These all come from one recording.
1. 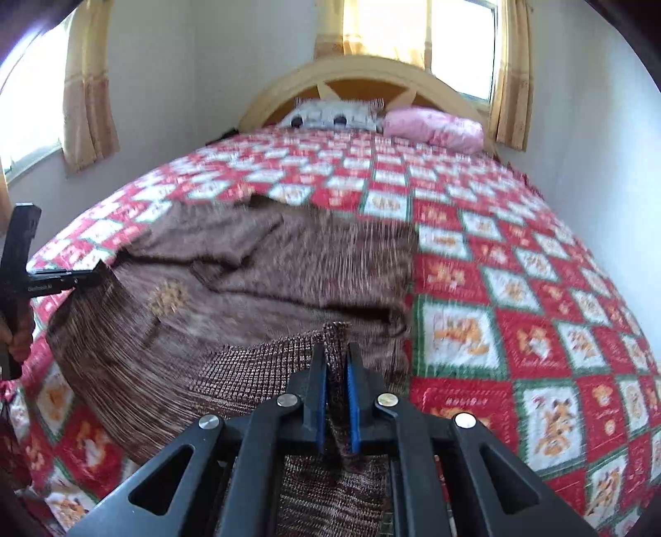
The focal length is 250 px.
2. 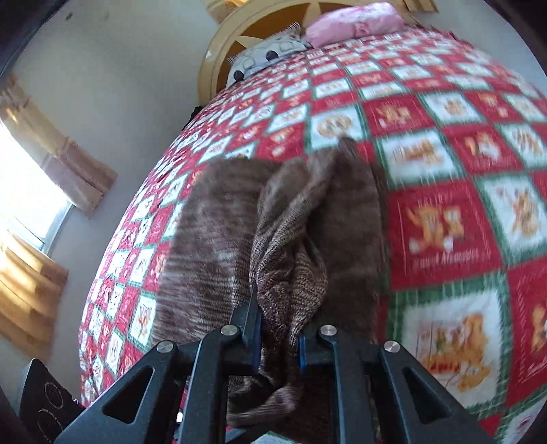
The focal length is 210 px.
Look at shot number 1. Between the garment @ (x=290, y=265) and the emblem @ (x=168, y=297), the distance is 14.6 centimetres.
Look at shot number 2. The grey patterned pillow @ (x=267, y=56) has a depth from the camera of 92.7 centimetres.
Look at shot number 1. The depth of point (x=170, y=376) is 15.3 centimetres.
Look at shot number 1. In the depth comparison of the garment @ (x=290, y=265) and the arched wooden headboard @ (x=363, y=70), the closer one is the garment.
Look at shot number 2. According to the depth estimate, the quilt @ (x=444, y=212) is 12.9 centimetres from the camera.
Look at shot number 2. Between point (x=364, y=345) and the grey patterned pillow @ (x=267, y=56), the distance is 141.5 centimetres.
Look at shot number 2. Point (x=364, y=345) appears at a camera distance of 6.7 centimetres.
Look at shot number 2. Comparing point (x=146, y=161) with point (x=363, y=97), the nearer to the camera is point (x=363, y=97).
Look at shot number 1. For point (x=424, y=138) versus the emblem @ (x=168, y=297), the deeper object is point (x=424, y=138).
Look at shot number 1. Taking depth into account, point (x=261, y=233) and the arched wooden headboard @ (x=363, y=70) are 163.2 centimetres apart.
